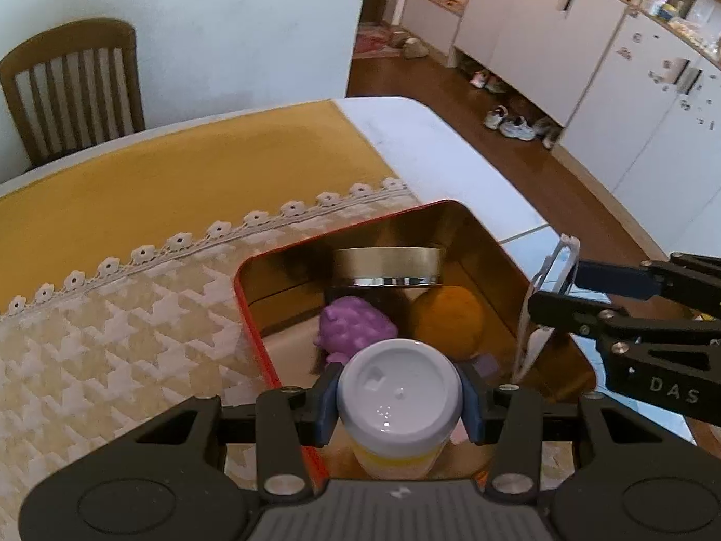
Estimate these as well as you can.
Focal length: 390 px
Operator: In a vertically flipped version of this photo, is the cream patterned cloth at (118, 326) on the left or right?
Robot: Left
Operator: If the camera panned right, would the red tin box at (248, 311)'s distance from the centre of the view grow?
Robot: Yes
